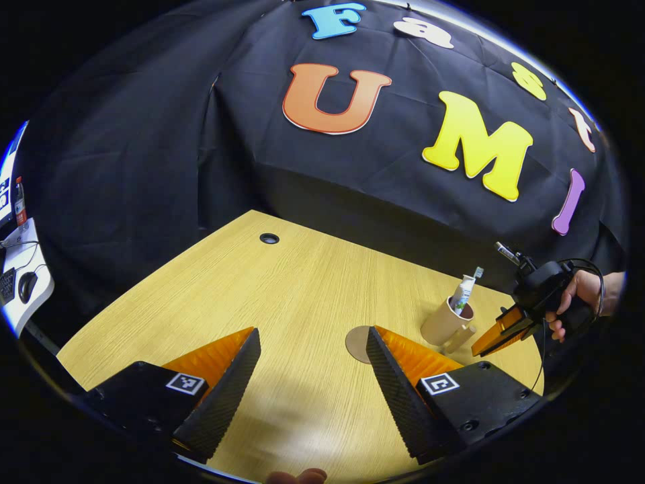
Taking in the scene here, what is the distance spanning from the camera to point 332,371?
28.2cm

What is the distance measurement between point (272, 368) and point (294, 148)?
60.6cm

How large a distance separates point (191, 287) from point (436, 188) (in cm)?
65.0

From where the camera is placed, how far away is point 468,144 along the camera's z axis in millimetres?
445

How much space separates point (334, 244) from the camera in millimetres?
646

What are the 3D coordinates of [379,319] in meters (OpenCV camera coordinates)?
(0.120, 0.182, 0.410)

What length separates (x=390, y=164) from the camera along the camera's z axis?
53.2cm

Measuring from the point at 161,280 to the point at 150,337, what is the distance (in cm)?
14.3

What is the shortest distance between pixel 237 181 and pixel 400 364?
71.7 centimetres

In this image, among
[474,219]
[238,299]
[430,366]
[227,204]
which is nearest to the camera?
[430,366]

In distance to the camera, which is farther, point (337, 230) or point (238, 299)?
point (337, 230)

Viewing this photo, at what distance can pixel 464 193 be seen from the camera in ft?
1.642

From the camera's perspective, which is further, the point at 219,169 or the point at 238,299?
the point at 219,169

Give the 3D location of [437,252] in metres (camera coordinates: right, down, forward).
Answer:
(0.371, 0.035, 0.621)

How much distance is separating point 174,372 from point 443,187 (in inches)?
25.71

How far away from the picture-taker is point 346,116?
50.7 centimetres

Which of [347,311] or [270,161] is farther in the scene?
[270,161]

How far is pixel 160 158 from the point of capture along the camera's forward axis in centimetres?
46.7

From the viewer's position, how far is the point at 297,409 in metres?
0.208

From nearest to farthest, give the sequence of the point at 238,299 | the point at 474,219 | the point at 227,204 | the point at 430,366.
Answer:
1. the point at 430,366
2. the point at 238,299
3. the point at 474,219
4. the point at 227,204

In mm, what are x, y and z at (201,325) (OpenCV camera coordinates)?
(-199, 154, 290)

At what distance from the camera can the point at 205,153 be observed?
58.2cm

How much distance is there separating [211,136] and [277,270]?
54.0 centimetres
